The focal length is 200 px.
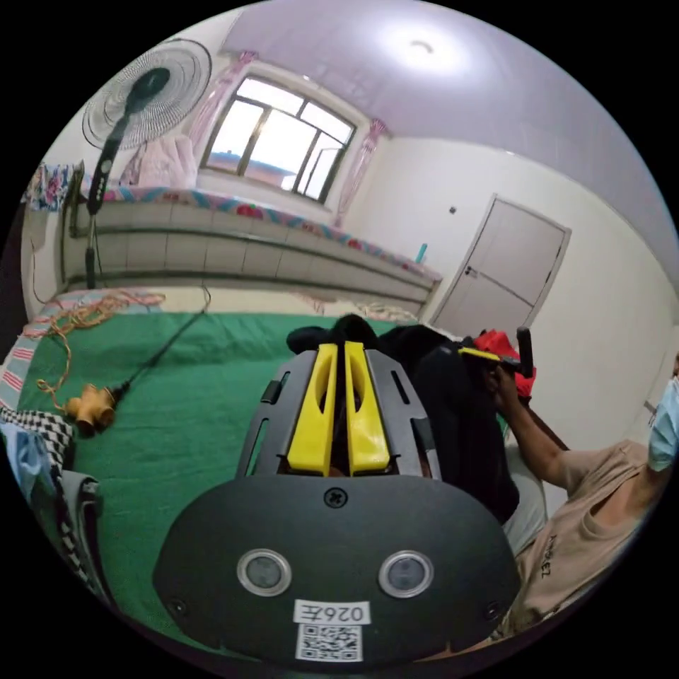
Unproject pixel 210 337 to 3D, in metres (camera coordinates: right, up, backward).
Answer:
(-0.368, 0.025, -0.487)

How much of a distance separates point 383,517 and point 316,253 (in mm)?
1639

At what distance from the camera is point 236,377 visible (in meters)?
0.447

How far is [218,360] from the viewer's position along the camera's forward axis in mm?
463

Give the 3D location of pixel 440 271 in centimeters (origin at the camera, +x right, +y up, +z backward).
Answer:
(160.6, 121.5, -285.1)

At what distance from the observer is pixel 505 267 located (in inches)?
83.84

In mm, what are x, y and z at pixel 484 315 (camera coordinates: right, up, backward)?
(2107, 453, -2480)

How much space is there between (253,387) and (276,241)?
1.158m

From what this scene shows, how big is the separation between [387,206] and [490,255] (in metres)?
2.190

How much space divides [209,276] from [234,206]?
1.539ft

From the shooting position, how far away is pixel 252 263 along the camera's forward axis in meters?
1.224

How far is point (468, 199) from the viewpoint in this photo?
7.414 feet

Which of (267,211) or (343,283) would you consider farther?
(343,283)

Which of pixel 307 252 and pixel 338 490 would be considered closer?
pixel 338 490

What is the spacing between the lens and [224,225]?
3.140 feet

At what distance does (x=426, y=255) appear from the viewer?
296.8 centimetres

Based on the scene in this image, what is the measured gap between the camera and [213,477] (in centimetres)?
24.3

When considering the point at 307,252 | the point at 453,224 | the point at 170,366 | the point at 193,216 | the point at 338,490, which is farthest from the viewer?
the point at 453,224

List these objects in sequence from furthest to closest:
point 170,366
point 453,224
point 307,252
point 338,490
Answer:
point 453,224
point 307,252
point 170,366
point 338,490

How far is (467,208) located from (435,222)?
2.017 feet

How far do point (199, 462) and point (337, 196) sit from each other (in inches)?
179.89

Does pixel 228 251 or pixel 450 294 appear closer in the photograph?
pixel 228 251

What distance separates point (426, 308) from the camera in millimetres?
3119
